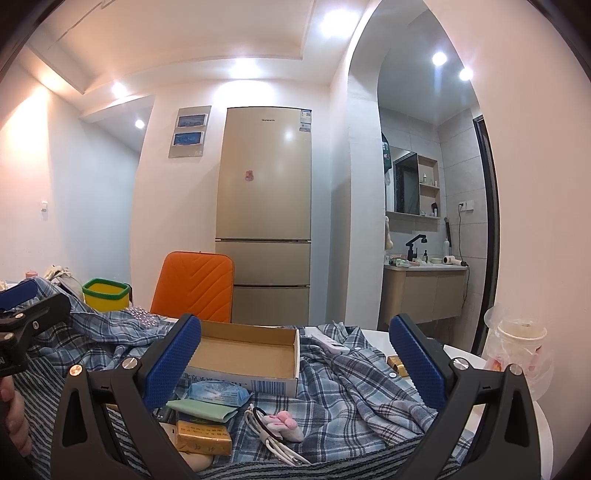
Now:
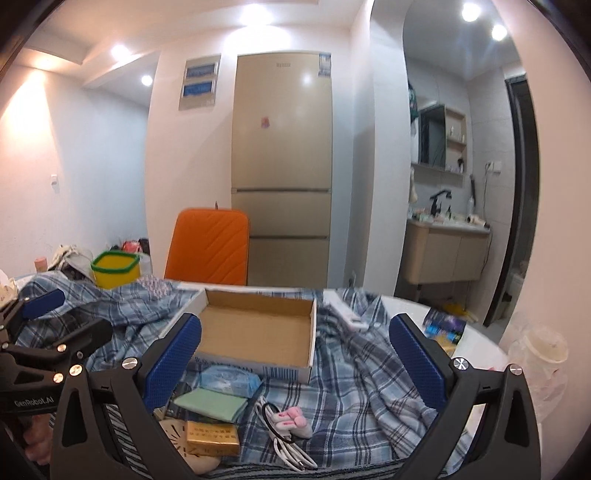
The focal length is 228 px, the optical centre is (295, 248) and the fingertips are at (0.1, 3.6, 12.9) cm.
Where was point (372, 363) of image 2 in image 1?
[355, 378]
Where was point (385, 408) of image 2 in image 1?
[373, 412]
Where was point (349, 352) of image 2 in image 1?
[333, 372]
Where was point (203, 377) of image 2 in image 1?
[193, 389]
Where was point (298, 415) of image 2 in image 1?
[288, 417]
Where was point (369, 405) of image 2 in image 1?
[357, 412]
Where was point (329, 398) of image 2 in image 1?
[317, 408]
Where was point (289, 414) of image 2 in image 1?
[279, 417]
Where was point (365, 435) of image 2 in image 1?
[357, 437]
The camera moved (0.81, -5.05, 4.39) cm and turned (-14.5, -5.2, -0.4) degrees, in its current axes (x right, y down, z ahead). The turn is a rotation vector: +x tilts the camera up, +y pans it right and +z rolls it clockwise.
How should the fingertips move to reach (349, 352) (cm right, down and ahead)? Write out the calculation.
In image 1: (333, 372)
Lens distortion: too large to triangulate
Estimated depth: about 34.3 cm
Right of the camera: about 9.0 cm
Down from the camera: about 17.3 cm
From the fingertips = (right, down, depth) - fingertips = (9.0, 17.3, 34.3) - (0.1, 3.6, 12.9) = (8.9, 13.7, 21.4) cm
Between the fingers? no
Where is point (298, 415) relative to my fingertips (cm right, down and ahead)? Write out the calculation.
In image 1: (288, 417)
Lens distortion: noticeable, but triangulation still works here
With the camera's turn undone = (288, 417) rotated by (14.5, 5.2, 0.4) degrees = (308, 340)
Disparity in y = 340 - 415 = -75 px
Pixels from centre = 340 - 248 = 92 px
Depth = (focal length * move down - pixels from centre * move ahead) / disparity = (228 * (-5.05) - 92 * 4.39) / (-75) = (-1151.4 - 403.88) / (-75) = -1555.28 / (-75) = 20.7 cm
Right of the camera: about 0.3 cm
Down from the camera: about 18.9 cm
From the fingertips = (right, down, depth) - fingertips = (0.3, 18.9, 20.7) - (0.1, 3.6, 12.9) = (0.2, 15.3, 7.8) cm
Between the fingers? no
